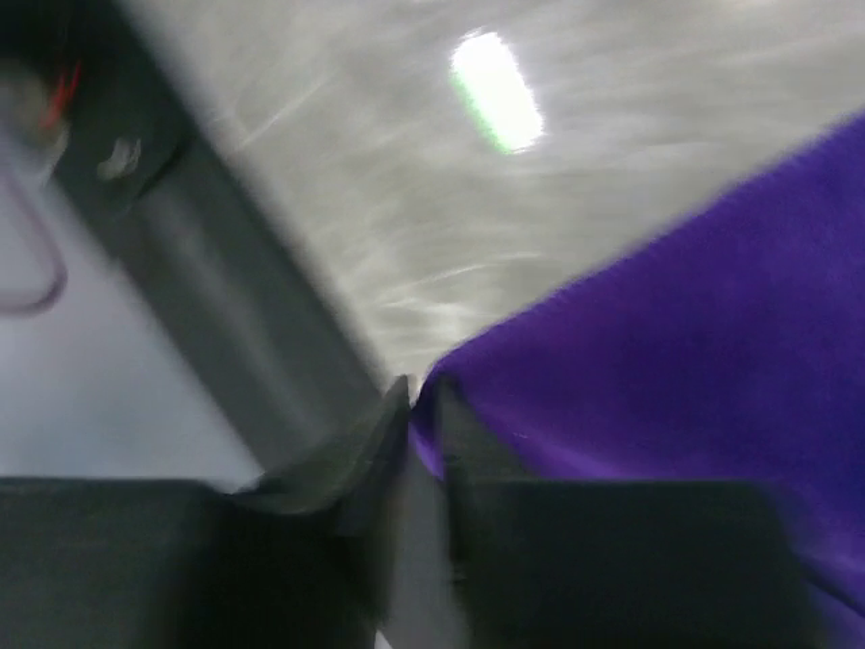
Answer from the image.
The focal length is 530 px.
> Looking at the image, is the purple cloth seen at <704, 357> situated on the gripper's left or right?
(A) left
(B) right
(B)
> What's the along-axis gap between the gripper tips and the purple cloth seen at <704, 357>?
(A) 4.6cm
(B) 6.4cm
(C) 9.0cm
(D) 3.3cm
(D)
